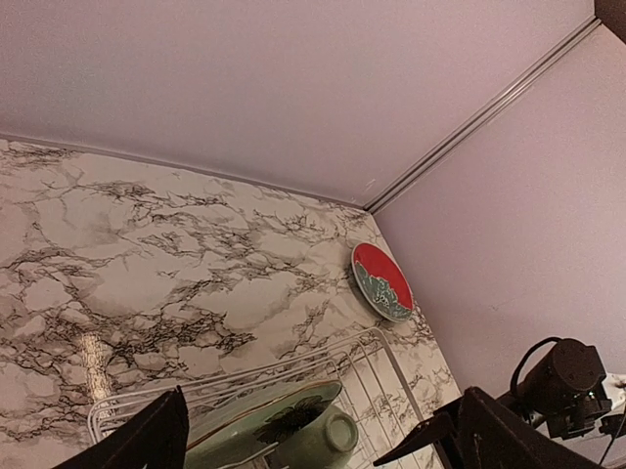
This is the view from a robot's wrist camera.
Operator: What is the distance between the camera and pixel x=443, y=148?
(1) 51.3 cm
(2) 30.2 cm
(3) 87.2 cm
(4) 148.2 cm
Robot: 3
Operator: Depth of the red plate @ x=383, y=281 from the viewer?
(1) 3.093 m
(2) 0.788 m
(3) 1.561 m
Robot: 2
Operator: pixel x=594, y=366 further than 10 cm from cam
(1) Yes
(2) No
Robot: 1
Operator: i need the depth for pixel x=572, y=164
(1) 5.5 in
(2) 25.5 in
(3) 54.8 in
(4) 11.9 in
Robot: 2
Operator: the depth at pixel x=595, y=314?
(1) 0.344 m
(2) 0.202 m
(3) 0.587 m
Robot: 3
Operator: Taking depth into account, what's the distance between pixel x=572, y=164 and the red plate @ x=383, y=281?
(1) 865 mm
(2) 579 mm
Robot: 2
